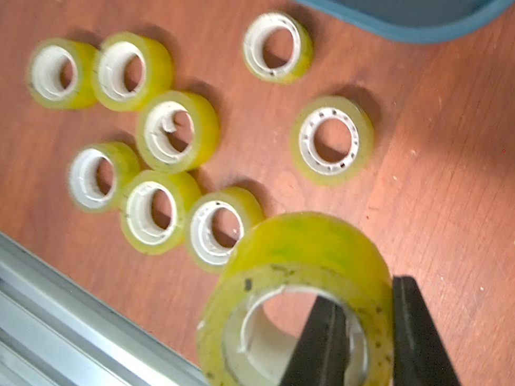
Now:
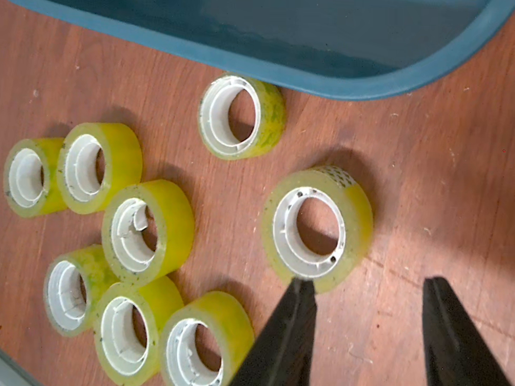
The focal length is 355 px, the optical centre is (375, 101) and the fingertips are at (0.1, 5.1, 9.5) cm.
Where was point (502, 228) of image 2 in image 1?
[466, 154]
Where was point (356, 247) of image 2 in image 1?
[365, 155]
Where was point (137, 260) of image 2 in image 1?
[168, 154]
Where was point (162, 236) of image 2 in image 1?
[198, 136]
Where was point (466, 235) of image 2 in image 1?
[441, 158]
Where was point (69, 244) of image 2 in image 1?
[87, 138]
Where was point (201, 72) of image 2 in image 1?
[240, 8]
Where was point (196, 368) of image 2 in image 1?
[213, 243]
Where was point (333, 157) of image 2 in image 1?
[348, 91]
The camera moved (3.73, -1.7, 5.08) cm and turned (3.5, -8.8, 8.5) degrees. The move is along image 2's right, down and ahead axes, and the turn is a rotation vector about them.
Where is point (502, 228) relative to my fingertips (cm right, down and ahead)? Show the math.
In image 1: (466, 154)
Lens distortion: small
Without the rotation = (466, 154) rotated by (-3.5, 8.8, -8.5) degrees = (537, 161)
Parallax in y = 161 − 228 = -67 px
Pixels from centre = 161 − 101 = 60 px
Depth = (focal length × move down − pixels from centre × move ahead) / parallax = (355 × (-1.7) − 60 × 5.08) / (-67) = (-603.5 − 304.8) / (-67) = -908.3 / (-67) = 13.6 cm
Right of the camera ≈ 4.9 cm
Down from the camera ≈ 4.5 cm
From the fingertips = (right, down, depth) − fingertips = (4.9, 4.5, 13.6) − (0.1, 5.1, 9.5) = (4.8, -0.6, 4.1) cm
Is that point where the fingertips would close? no
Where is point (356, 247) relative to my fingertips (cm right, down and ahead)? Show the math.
In image 1: (365, 155)
Lens distortion: small
Without the rotation = (365, 155) rotated by (-3.5, 8.8, -8.5) degrees = (430, 175)
Parallax in x = 430 − 356 = 74 px
Pixels from centre = 430 − 375 = 55 px
Depth = (focal length × move right − pixels from centre × move ahead) / parallax = (355 × 3.73 − 55 × 5.08) / 74 = (1324.15 − 279.4) / 74 = 1044.75 / 74 = 14.1 cm
Right of the camera ≈ -0.8 cm
Down from the camera ≈ 5.4 cm
From the fingertips = (right, down, depth) − fingertips = (-0.8, 5.4, 14.1) − (0.1, 5.1, 9.5) = (-0.9, 0.3, 4.6) cm
Is that point where the fingertips would close? no
